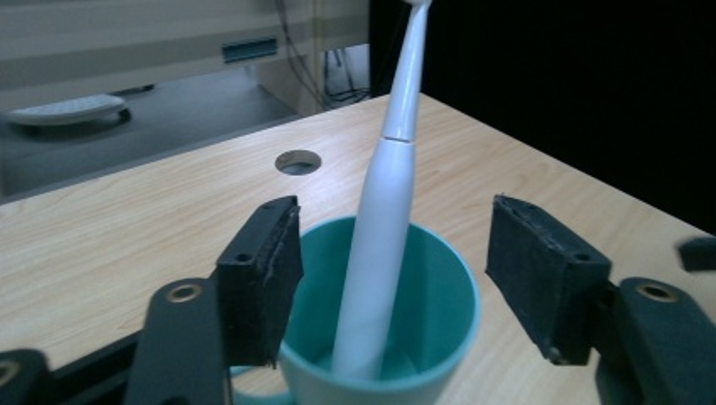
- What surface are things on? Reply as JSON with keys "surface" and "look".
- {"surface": "table", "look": "light wood grain"}
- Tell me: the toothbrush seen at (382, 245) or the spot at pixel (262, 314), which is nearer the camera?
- the spot at pixel (262, 314)
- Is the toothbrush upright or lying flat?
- The toothbrush is standing upright with a slight lean.
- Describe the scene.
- A white toothbrush stands in a teal cup on a light wood-grain table, with dark gripper fingers on either side. The tabletop has a round hole in it. Behind it are a beige panel, some cables and a grey floor, with a black area at the upper right.
